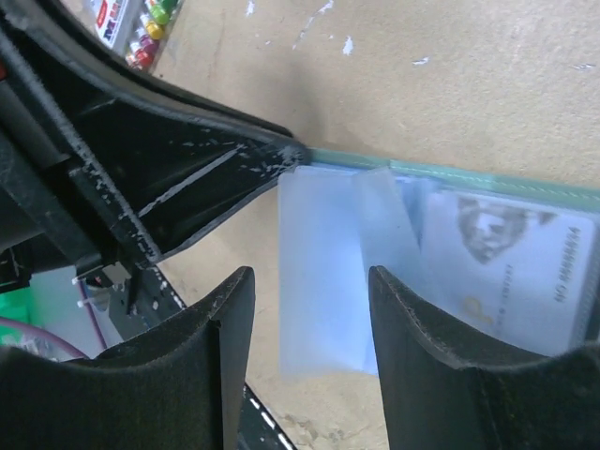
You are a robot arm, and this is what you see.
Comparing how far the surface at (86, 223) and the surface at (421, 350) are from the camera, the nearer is the surface at (421, 350).
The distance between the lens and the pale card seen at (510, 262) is 14 centimetres.
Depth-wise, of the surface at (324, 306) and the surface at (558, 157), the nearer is the surface at (558, 157).
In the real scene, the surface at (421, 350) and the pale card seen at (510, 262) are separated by 8 centimetres, point to point.
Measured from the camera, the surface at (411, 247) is 16 centimetres away.
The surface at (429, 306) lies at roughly 10 centimetres from the camera.
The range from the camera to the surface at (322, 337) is 17 centimetres.
